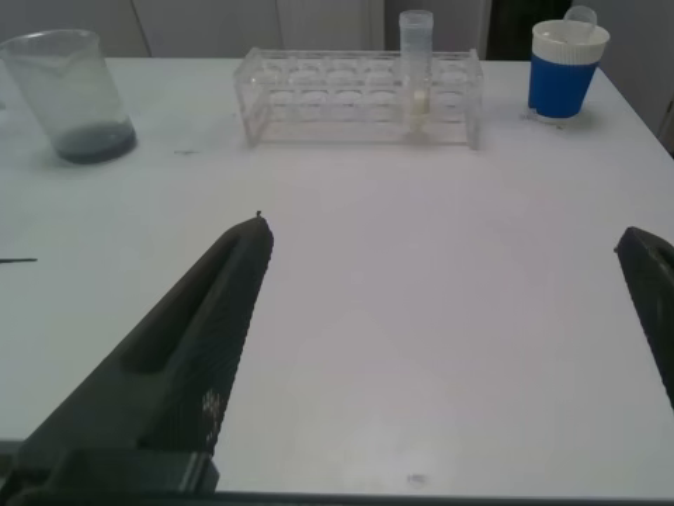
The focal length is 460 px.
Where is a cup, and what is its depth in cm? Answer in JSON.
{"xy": [565, 61], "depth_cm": 45.9}
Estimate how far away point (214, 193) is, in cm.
41.2
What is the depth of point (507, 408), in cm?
26.3
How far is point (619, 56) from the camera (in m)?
1.456
